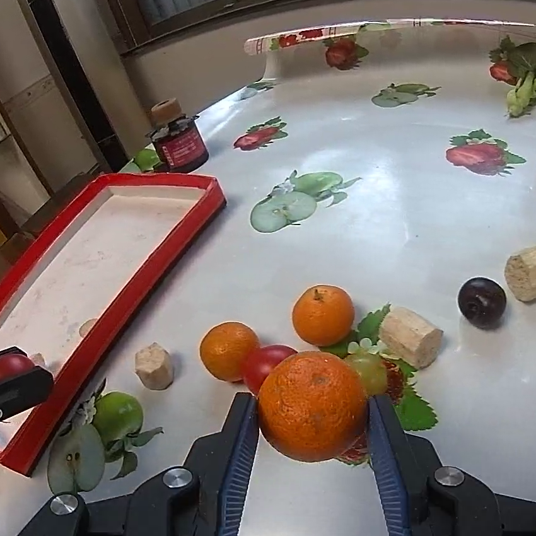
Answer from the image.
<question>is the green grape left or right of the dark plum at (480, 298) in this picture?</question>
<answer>Left</answer>
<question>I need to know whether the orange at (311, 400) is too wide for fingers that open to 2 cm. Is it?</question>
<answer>Yes</answer>
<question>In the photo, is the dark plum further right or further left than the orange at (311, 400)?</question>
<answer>Right</answer>
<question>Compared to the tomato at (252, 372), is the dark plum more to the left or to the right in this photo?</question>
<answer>Right</answer>
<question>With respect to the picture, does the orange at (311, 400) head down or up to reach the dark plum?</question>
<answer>Up</answer>
